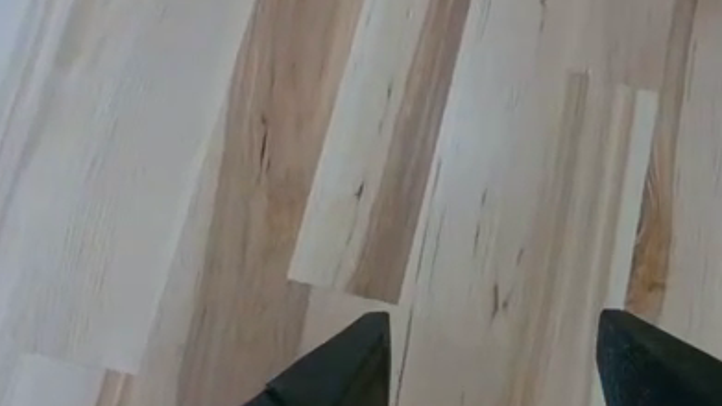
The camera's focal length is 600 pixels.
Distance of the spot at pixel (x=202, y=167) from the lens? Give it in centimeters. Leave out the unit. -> 24.9
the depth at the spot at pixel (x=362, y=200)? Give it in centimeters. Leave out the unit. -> 24.2
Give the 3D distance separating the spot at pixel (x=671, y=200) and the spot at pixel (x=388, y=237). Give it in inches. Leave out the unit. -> 4.6
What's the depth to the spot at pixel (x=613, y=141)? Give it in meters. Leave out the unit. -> 0.241
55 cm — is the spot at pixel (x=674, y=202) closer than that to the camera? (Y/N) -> Y
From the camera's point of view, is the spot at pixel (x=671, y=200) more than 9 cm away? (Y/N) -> Y
